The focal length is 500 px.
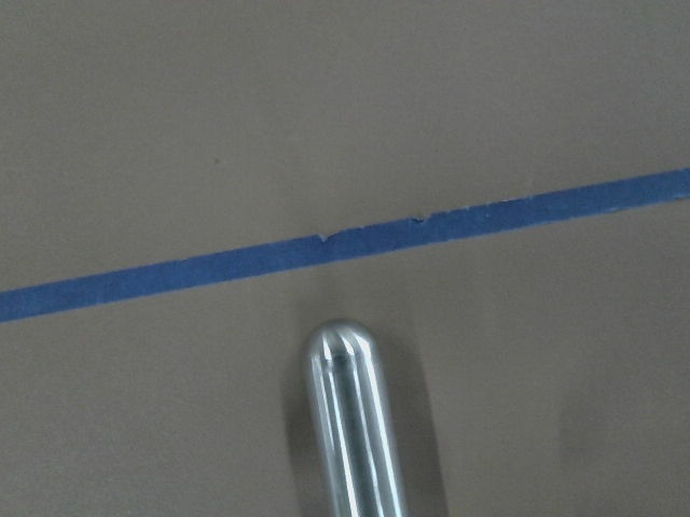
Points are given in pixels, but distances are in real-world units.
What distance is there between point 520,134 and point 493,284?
0.05 meters

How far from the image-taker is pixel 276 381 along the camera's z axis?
0.17m

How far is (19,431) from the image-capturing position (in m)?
0.17

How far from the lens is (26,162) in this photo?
6.44 inches

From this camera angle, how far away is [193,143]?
164 mm

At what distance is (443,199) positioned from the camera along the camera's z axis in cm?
16.6

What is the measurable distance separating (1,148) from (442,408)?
16.9cm

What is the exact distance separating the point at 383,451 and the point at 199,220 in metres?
0.10

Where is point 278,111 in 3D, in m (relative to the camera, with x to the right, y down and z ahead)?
(-0.022, -0.049, 0.164)

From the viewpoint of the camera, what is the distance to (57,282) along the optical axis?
0.544 ft

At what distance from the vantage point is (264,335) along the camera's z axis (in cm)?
16.8

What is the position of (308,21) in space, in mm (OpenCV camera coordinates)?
(-12, -78, 163)

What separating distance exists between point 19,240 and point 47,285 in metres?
0.02

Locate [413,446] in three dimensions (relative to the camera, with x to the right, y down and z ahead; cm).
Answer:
(2.3, 6.2, 16.9)

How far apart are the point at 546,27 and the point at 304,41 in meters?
0.08

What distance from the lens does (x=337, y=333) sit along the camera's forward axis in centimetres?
16.5

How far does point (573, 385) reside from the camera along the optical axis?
170mm

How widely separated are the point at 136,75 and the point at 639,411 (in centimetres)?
20.2
